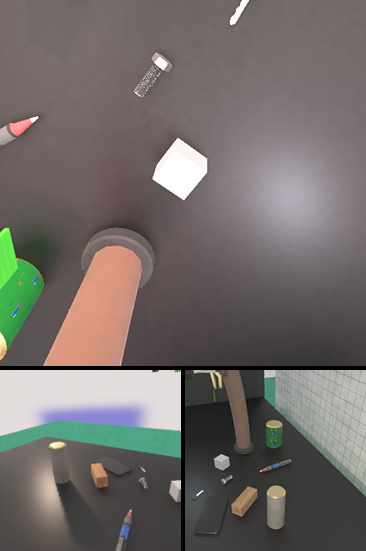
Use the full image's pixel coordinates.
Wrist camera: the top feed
the bolt seen at (153, 73) vs pixel (34, 210) closest: the bolt seen at (153, 73)
the cube seen at (180, 169) z distance from camera: 39.7 cm
pixel (133, 7) compared to pixel (198, 301), nearer: pixel (133, 7)
camera range to pixel (32, 36): 39.0 cm
